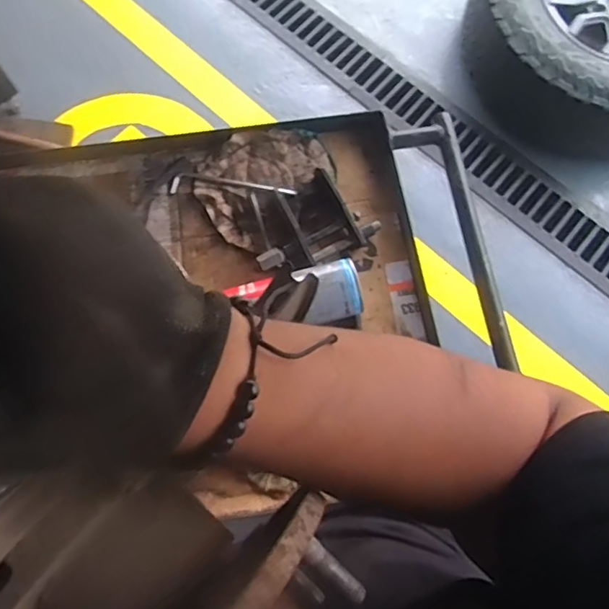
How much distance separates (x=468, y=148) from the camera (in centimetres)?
163.4

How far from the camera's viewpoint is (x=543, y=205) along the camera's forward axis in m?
1.59

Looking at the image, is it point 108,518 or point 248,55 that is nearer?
point 108,518

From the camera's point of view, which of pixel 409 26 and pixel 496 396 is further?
pixel 409 26

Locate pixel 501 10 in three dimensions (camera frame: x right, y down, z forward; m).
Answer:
(0.540, -0.802, 1.443)

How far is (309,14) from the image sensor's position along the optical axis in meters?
1.73

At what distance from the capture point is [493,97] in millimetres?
1628

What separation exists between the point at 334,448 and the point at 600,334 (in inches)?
60.71

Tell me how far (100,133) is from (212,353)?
5.403ft

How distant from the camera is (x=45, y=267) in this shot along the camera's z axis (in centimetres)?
16.3

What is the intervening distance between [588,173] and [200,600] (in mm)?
1714

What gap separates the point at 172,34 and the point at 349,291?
141.4cm

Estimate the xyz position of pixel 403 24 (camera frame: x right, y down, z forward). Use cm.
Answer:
(32.8, -92.6, 176.0)

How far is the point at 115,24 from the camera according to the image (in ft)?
5.56

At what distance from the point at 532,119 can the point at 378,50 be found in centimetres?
54.0

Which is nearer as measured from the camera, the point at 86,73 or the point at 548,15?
the point at 548,15

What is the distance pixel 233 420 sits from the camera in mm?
211

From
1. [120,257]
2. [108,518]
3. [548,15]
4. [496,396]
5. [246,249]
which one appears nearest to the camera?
[120,257]

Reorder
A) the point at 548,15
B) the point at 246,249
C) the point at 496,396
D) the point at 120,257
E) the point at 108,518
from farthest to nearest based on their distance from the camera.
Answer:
1. the point at 548,15
2. the point at 246,249
3. the point at 496,396
4. the point at 108,518
5. the point at 120,257

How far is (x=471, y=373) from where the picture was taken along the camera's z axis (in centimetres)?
31.7

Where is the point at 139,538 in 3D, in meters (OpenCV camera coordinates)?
(-0.067, 0.094, 0.249)

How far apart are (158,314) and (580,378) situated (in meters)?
1.49

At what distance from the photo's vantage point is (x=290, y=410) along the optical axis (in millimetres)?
227
